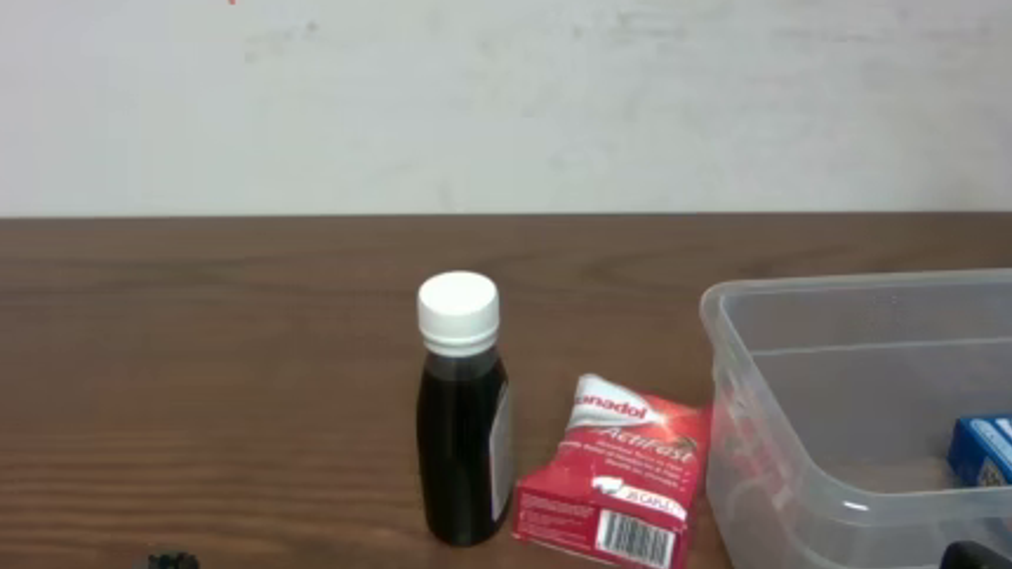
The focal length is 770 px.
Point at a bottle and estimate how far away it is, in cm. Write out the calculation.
Pixel: (464, 384)
Opposite edges: (418, 410), (507, 405)
Span in the image = √((507 - 418)² + (410 - 405)²) = 89 px
Real span ≈ 3.4 cm
Distance from the camera = focal length × real span / span in the image = 770 × 3.4 / 89 = 29.4 cm
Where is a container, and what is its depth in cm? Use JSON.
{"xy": [857, 358], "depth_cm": 31.2}
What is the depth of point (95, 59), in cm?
54.6
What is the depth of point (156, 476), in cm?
35.9
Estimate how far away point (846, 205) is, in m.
0.62
